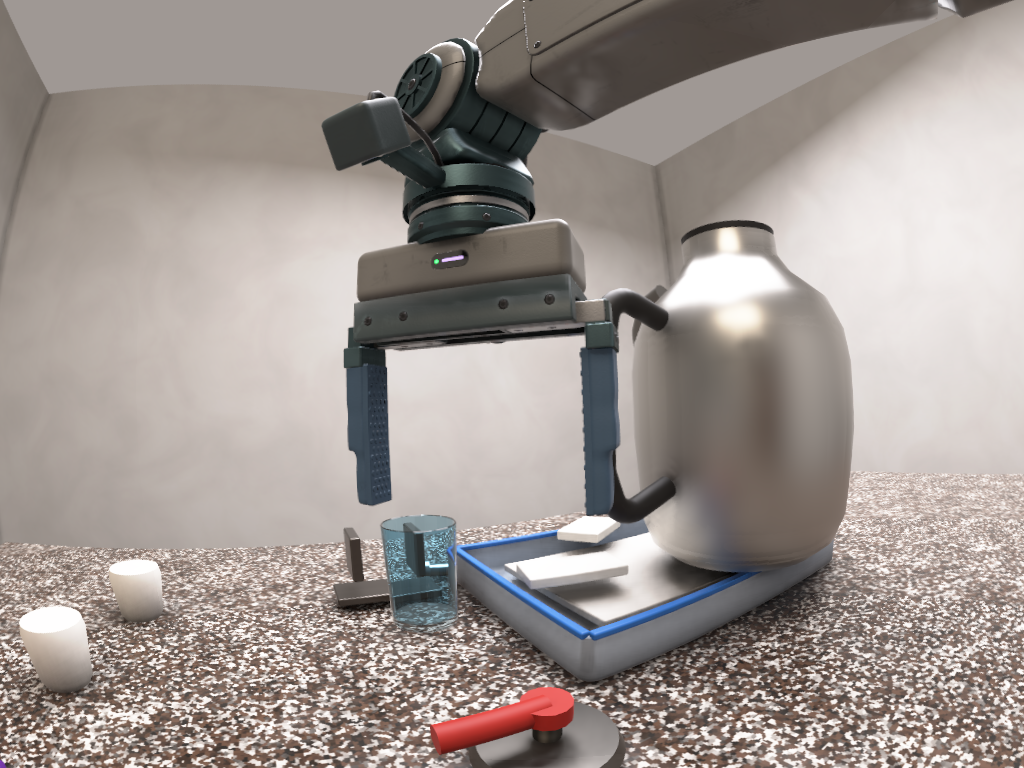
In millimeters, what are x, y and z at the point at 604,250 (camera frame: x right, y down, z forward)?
(547, -790, 2721)

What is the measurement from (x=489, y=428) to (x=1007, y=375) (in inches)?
93.28

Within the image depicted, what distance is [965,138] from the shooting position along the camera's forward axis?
1.172 metres

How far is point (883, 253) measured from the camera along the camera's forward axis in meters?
1.652

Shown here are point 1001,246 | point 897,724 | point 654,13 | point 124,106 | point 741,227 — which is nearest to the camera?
point 654,13

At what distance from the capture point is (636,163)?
9.588ft

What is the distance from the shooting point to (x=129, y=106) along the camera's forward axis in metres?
1.540

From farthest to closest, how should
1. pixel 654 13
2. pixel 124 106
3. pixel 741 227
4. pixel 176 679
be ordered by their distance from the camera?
pixel 124 106 → pixel 741 227 → pixel 176 679 → pixel 654 13

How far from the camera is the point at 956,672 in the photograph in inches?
6.91

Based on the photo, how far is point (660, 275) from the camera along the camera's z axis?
291.9 cm

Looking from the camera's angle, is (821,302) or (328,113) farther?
(328,113)

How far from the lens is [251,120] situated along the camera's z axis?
1845 mm

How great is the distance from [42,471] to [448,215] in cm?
234.5

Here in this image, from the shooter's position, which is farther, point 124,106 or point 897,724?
point 124,106

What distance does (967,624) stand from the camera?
0.726 ft

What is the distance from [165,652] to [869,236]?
2570 millimetres

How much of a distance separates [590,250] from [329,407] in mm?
1676

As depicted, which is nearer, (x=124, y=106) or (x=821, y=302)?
(x=821, y=302)

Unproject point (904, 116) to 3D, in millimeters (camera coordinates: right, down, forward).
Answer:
(1796, -1224, 1417)

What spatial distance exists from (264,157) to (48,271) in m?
1.179

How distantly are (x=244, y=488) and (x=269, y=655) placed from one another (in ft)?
5.795

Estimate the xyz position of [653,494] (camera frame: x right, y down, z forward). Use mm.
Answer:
(113, 88, 363)

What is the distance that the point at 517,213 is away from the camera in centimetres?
22.3
